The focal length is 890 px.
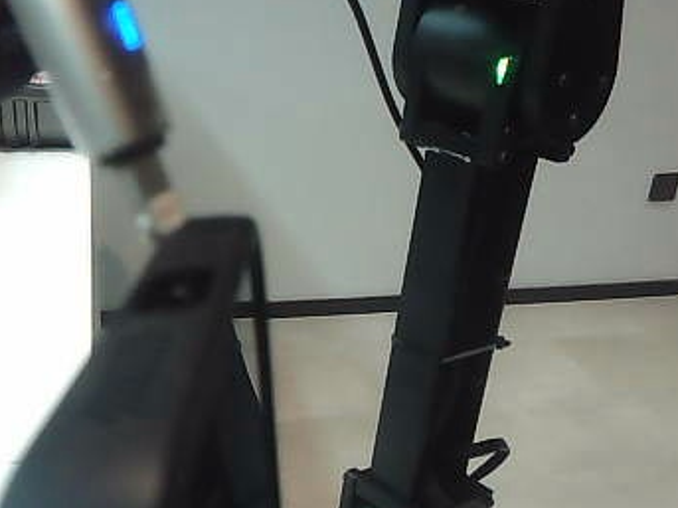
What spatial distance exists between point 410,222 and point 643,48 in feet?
2.44

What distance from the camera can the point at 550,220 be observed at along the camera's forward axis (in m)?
2.60

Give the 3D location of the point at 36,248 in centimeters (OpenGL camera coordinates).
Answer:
(-37.4, 0.7, -110.8)

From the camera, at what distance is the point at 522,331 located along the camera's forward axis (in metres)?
2.57

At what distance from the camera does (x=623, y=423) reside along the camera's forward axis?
2144 mm

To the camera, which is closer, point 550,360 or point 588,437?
point 588,437

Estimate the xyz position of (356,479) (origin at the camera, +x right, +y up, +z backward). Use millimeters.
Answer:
(10, -121, -473)

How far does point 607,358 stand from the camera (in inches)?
96.13

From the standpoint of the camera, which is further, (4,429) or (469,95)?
(4,429)

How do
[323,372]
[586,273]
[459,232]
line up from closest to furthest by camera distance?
[459,232], [323,372], [586,273]

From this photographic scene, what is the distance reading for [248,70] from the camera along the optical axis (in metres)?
2.29

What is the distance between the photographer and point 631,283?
2.75 m

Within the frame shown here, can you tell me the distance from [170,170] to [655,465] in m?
1.39

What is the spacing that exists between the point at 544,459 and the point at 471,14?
1773mm

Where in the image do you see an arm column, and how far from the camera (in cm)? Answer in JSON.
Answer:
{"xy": [445, 402], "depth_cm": 42.7}

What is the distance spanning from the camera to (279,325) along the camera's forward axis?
8.463 ft

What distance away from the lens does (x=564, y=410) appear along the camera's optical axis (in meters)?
2.18

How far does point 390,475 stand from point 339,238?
2.09m
